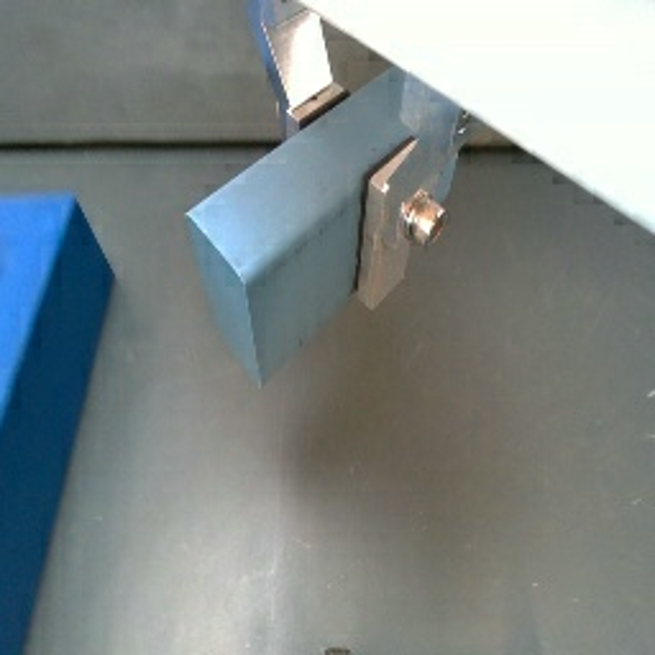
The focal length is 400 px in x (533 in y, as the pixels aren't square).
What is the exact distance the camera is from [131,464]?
0.199m

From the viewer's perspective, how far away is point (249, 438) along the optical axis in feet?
0.673

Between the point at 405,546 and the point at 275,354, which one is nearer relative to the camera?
the point at 275,354

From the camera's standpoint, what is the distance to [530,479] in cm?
19.4

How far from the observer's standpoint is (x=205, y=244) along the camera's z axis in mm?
112

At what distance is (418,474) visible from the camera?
19.6 cm

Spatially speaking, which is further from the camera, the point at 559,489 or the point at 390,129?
the point at 559,489

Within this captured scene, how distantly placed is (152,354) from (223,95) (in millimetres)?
157

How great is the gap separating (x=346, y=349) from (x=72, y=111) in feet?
0.824

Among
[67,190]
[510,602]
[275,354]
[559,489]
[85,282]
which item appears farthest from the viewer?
[67,190]

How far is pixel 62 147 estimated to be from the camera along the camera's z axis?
1.021ft

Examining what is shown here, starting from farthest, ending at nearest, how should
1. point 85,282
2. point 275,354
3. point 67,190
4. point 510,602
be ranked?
1. point 67,190
2. point 85,282
3. point 510,602
4. point 275,354

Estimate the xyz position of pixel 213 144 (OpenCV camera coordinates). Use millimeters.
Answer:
(-82, -108, 309)

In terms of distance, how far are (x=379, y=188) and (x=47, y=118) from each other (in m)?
0.302

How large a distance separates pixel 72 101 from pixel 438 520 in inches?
12.98

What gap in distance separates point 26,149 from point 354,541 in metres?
0.329

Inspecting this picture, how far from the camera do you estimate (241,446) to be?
0.667 feet

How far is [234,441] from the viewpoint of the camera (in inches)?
8.05

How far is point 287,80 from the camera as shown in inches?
5.21

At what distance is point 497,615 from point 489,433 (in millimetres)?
64

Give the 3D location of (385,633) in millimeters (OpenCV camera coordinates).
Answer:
(27, 95, 167)

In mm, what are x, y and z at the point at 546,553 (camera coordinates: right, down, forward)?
(102, 76, 179)

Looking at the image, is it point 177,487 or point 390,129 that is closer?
point 390,129
